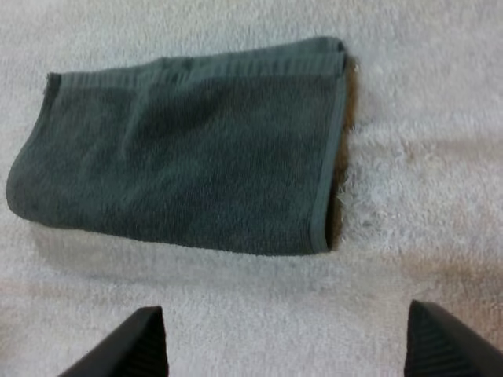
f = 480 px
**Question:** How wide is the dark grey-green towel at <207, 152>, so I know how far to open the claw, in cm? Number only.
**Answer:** 13.4

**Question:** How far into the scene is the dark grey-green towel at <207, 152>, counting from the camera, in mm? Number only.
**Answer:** 323

